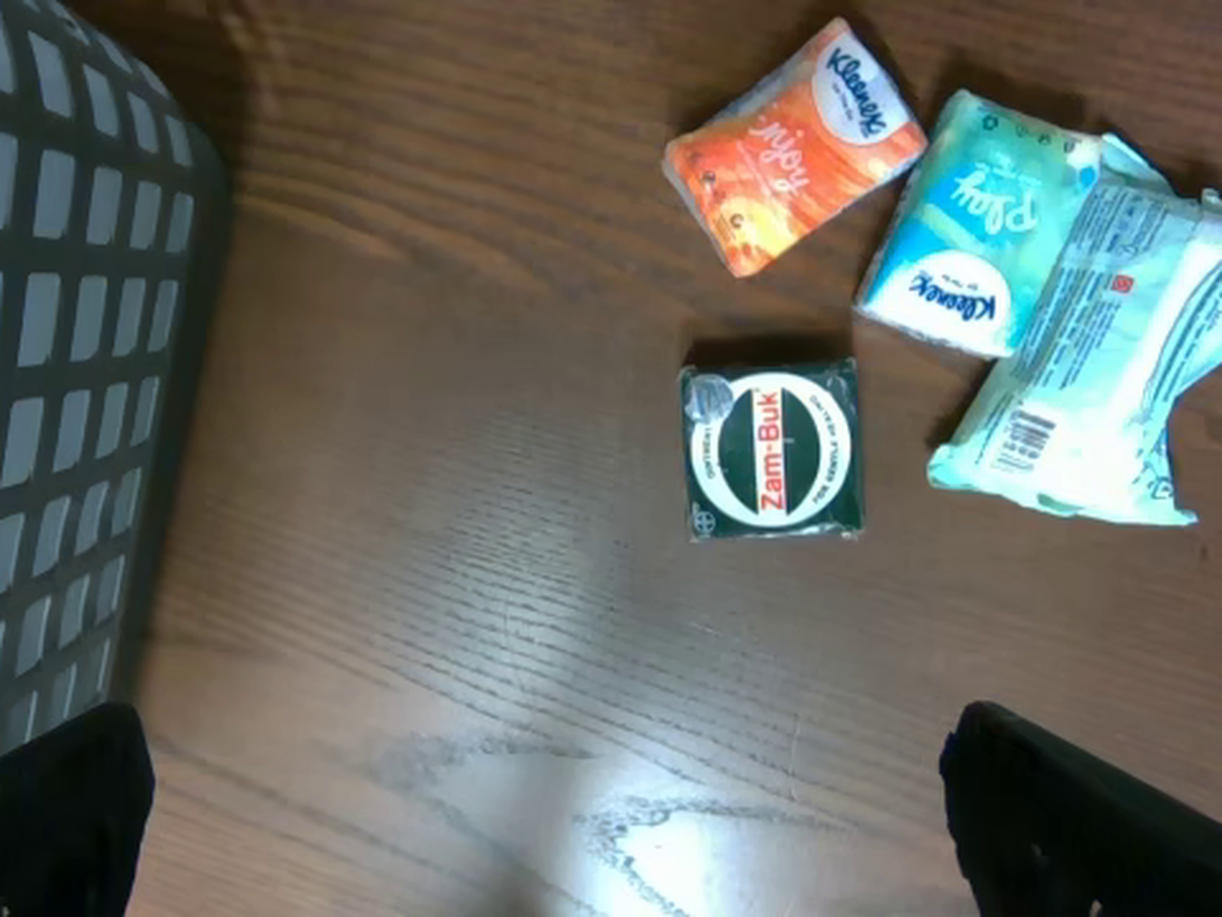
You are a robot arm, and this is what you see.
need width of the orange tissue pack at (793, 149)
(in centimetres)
5.0 centimetres
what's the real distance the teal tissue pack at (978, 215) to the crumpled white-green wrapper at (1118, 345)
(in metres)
0.060 metres
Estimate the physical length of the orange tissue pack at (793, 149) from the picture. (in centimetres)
7.5 centimetres
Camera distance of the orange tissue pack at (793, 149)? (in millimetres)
269 millimetres
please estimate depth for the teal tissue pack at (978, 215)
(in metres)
0.267 metres
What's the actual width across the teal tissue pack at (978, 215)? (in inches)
2.0 inches
